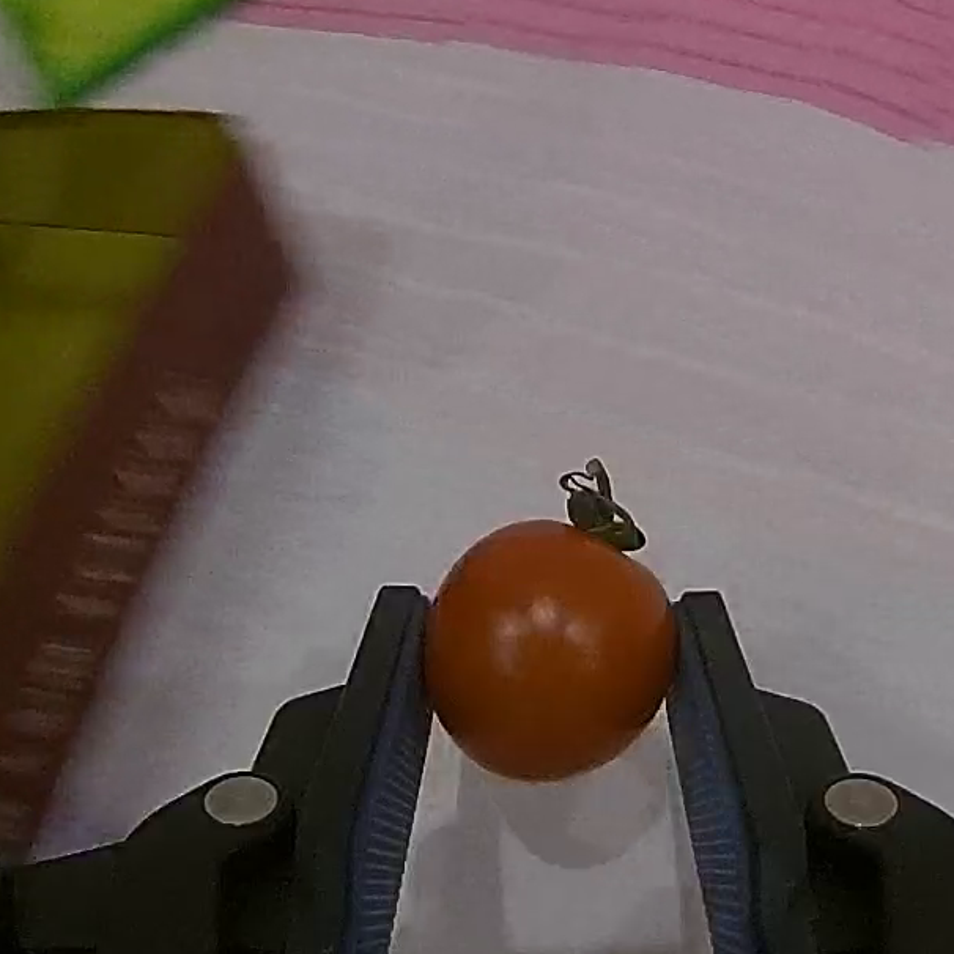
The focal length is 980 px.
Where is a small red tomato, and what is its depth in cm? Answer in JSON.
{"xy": [548, 674], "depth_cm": 10.2}
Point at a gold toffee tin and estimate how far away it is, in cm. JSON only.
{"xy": [164, 337], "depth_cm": 19.3}
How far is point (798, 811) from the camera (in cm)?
7.6
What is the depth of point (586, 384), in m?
0.220
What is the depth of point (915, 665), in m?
0.169
